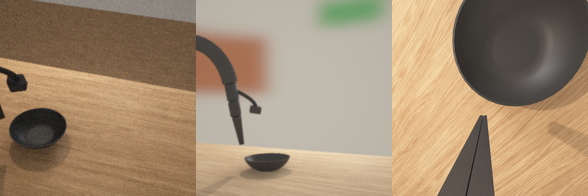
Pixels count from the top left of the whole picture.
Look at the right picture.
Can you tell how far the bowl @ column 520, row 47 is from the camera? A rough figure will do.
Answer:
0.18 meters.
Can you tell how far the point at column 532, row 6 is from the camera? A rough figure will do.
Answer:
0.16 meters.
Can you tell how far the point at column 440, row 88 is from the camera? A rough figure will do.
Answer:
0.23 meters.
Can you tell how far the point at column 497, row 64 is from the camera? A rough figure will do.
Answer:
0.20 meters.
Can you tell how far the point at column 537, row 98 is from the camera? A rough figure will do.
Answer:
0.15 meters.
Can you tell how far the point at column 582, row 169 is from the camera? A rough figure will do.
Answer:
0.19 meters.
